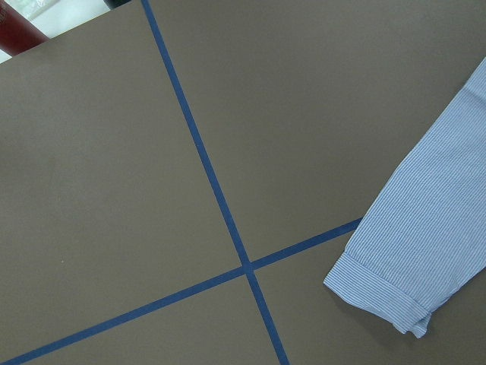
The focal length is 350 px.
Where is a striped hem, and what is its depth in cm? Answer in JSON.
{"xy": [351, 280], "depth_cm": 39.6}
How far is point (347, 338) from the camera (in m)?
0.394
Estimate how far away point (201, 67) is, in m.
0.468
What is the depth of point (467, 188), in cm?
39.9
